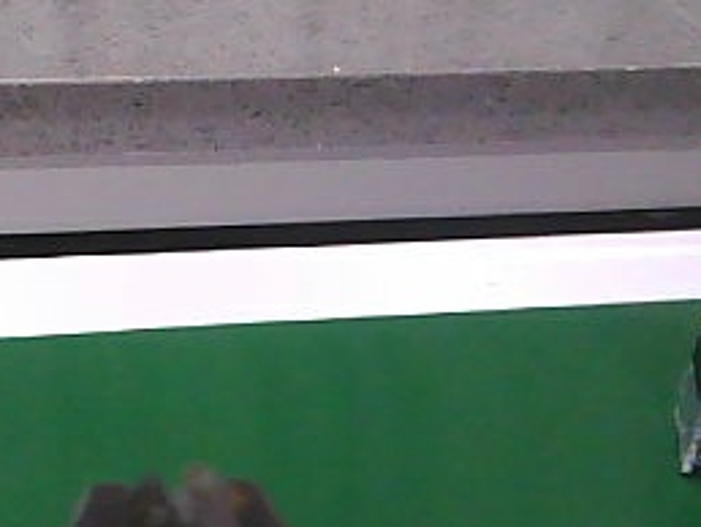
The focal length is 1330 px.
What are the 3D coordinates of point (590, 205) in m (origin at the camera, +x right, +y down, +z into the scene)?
(0.122, -0.030, 0.713)

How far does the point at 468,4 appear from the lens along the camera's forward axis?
72.2 centimetres

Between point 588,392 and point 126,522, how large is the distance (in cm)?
38.2

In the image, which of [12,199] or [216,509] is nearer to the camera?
[216,509]

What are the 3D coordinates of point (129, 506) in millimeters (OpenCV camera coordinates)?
(-18, 20, 109)

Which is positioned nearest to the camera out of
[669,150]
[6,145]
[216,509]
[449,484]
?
[216,509]

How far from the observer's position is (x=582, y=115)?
2.220 feet

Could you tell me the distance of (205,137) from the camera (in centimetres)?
63.0

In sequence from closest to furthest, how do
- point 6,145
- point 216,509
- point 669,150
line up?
point 216,509 < point 6,145 < point 669,150

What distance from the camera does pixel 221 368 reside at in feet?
1.525

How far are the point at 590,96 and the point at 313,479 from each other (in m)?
0.319

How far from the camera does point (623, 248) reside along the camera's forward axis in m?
0.709

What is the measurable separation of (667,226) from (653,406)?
27.7 centimetres

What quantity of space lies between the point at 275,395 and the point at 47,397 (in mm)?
78

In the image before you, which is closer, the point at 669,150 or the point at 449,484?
the point at 449,484

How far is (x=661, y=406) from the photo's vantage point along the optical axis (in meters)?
0.472

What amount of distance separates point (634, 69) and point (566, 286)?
0.358 ft

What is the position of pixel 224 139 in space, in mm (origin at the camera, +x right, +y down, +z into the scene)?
(-60, -59, 633)

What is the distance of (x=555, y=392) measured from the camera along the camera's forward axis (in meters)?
0.473

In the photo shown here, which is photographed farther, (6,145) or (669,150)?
(669,150)

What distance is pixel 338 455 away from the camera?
16.95 inches

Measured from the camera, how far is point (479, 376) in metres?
0.478

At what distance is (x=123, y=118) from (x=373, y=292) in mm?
146
